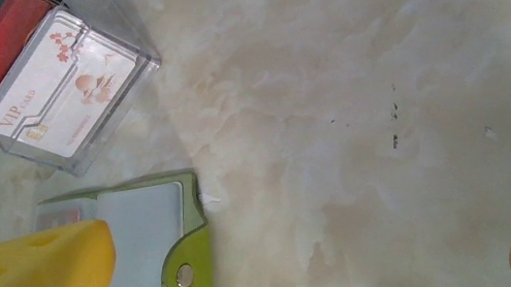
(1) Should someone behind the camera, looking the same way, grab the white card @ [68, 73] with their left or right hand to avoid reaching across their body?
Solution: left
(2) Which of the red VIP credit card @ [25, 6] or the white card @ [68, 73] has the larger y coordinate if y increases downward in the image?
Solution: the white card
